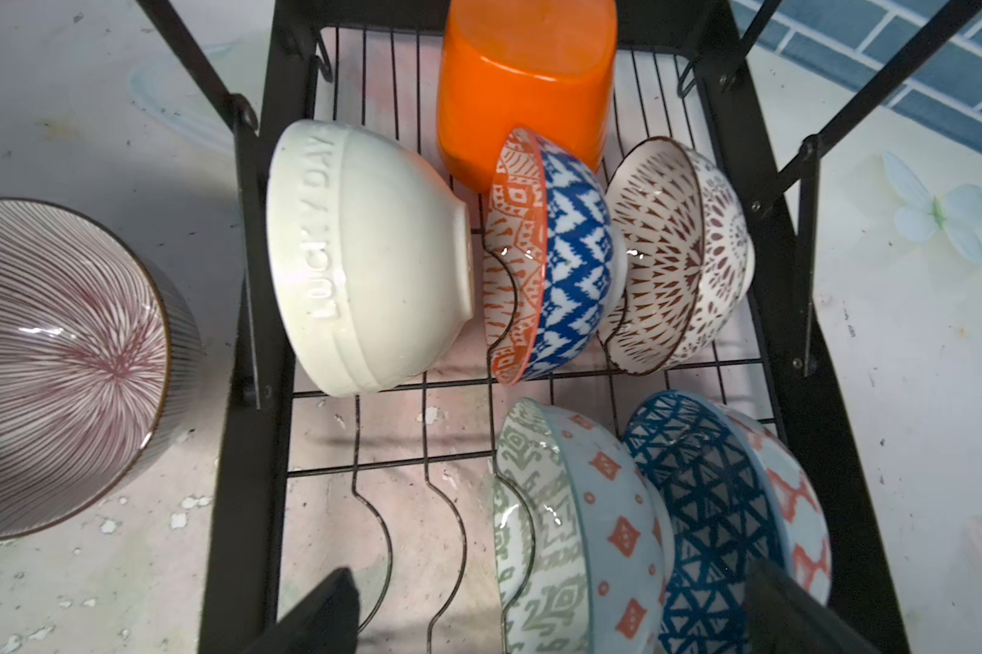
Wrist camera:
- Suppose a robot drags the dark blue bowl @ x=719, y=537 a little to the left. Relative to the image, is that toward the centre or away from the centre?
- Toward the centre
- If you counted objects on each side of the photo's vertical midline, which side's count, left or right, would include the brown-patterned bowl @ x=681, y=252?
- Right
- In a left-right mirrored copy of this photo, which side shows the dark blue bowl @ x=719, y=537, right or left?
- Left
